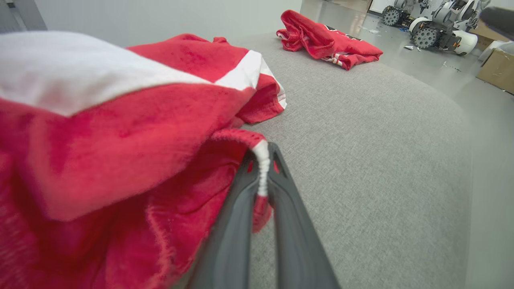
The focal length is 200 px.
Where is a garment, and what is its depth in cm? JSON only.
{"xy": [332, 46], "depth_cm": 33.5}
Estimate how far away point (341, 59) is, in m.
0.346
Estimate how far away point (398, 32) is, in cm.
270.9
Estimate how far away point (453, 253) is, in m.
0.151
